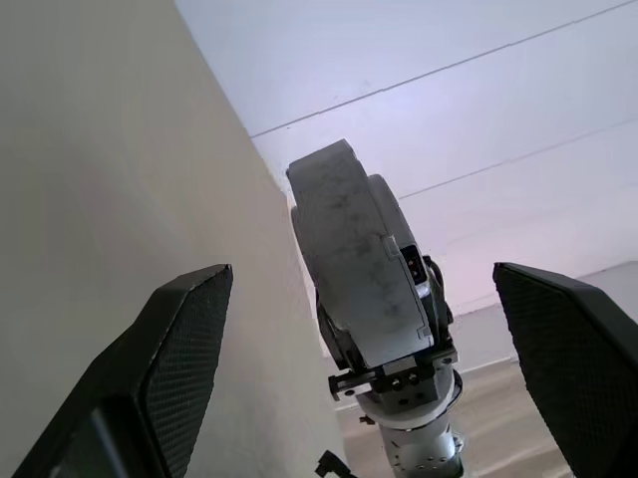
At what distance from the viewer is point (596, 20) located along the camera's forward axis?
2.157ft

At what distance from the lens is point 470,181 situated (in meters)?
0.87

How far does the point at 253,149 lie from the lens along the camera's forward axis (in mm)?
697

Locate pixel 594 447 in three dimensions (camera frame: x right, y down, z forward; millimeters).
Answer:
(49, 36, 68)

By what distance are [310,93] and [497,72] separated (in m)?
0.34

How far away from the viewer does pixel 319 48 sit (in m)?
0.61

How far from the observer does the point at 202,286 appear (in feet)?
0.28

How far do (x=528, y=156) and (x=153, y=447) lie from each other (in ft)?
3.11

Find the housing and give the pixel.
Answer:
[354, 259]

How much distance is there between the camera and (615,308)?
0.07m

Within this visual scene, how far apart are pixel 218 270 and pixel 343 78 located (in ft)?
2.07

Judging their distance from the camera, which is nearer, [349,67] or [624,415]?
[624,415]

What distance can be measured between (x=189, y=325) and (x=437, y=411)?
205mm

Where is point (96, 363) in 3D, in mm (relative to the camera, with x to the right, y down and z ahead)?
(-36, 20, 63)

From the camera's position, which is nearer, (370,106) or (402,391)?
(402,391)

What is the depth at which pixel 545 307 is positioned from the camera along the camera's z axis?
0.262ft

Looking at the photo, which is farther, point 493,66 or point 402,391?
point 493,66

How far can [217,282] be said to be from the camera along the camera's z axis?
9.6cm
